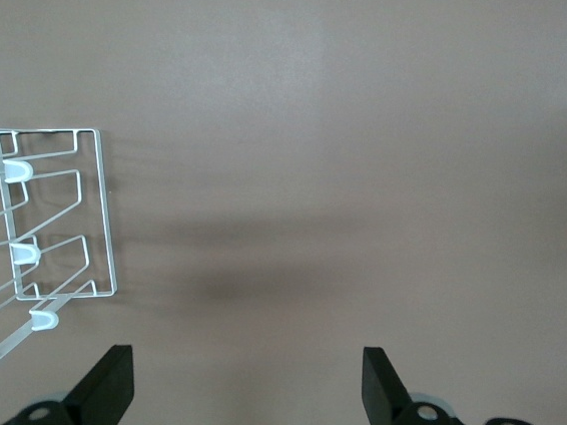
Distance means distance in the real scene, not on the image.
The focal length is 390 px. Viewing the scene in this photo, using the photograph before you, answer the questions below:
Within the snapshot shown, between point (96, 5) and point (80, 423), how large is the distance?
0.491 meters

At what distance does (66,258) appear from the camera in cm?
51.8

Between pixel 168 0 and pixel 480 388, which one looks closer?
pixel 168 0

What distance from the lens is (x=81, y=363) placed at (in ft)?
1.815

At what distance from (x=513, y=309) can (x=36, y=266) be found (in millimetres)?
679

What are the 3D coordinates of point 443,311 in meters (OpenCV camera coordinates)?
(0.232, 0.143, 0.570)

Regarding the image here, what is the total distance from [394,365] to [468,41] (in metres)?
0.460

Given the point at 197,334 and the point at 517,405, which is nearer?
the point at 197,334

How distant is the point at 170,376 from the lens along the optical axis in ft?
1.857

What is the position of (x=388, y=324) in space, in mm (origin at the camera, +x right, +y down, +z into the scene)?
(152, 162, 569)

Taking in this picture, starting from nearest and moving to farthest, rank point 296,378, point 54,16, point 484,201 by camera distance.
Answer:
point 54,16 < point 484,201 < point 296,378

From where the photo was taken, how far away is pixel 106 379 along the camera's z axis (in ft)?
0.410

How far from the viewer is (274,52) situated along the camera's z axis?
18.85 inches

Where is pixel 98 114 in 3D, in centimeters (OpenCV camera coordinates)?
(-23.3, -12.3, 48.1)

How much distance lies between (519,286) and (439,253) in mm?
135

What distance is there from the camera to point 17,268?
20.19 inches

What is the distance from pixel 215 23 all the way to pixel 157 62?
0.086 meters

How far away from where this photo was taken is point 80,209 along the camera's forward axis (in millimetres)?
505

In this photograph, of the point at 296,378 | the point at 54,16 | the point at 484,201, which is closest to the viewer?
the point at 54,16

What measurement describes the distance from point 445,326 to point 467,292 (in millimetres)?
60

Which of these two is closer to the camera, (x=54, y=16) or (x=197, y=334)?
(x=54, y=16)

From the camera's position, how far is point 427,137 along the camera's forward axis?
0.514 m

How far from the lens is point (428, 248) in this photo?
0.547 metres
